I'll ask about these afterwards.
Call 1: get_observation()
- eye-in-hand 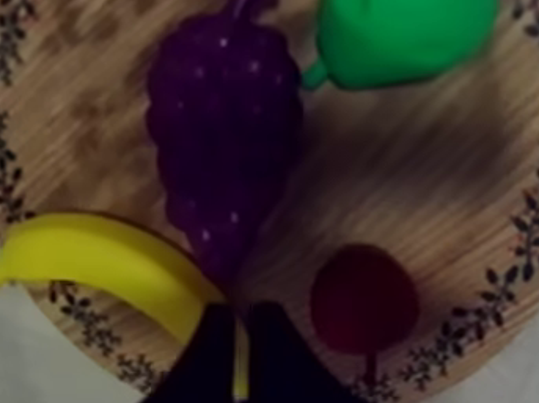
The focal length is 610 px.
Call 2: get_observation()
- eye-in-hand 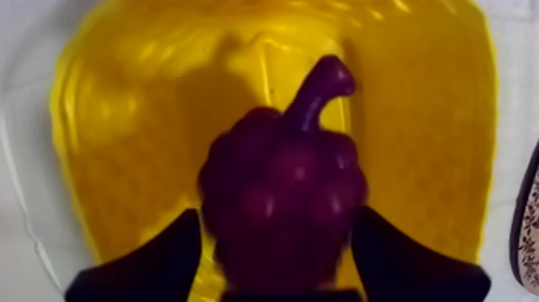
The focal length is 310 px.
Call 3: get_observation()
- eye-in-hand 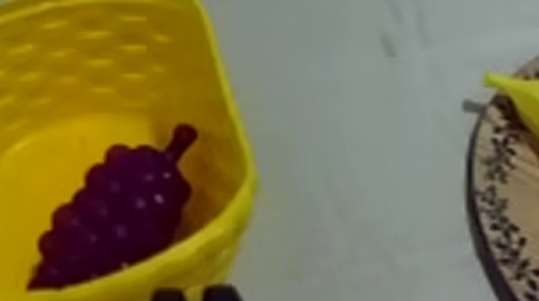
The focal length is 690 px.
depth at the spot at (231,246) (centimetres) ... 32
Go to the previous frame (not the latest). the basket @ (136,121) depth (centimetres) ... 17
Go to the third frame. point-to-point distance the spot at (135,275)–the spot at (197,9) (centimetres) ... 19
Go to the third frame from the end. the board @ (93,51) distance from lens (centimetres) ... 29
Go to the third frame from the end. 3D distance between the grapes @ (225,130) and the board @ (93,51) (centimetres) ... 10
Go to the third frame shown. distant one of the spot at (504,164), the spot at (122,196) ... spot at (504,164)
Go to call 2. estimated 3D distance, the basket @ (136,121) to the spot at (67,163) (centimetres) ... 6
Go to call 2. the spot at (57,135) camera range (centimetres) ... 11
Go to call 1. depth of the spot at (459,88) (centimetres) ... 27
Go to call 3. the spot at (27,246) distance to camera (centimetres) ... 43
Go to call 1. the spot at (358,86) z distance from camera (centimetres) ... 27
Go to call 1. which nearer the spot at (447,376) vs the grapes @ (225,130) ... grapes @ (225,130)
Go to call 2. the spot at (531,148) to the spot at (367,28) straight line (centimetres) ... 21
